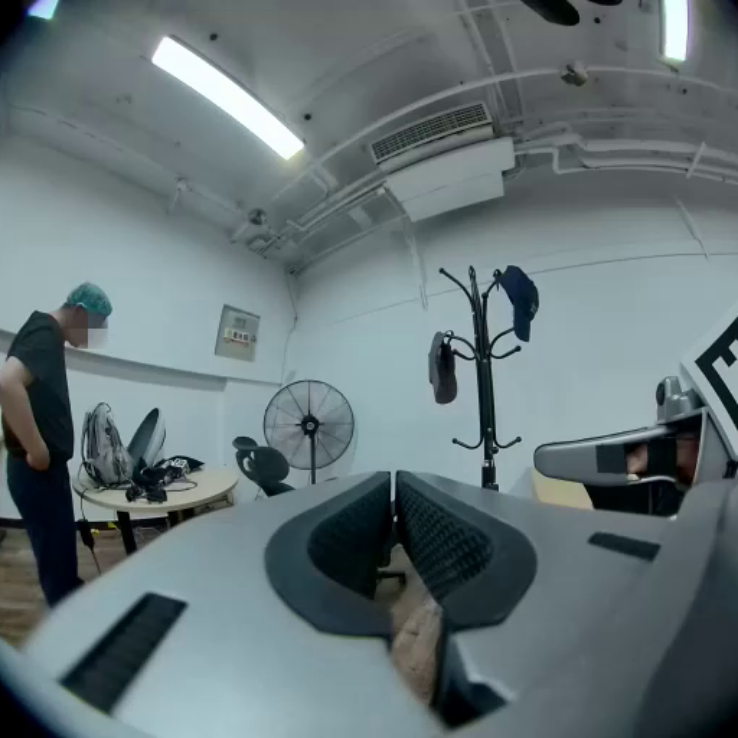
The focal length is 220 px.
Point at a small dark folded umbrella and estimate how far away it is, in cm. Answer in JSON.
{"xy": [441, 368], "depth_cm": 98.7}
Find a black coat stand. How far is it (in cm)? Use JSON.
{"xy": [485, 379], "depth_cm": 78.5}
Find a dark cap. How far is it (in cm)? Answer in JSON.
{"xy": [519, 296], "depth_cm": 69.3}
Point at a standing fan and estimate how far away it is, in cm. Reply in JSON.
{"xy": [307, 427], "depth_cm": 196.1}
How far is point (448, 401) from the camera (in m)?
0.907
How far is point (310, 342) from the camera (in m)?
2.620
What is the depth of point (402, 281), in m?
2.147
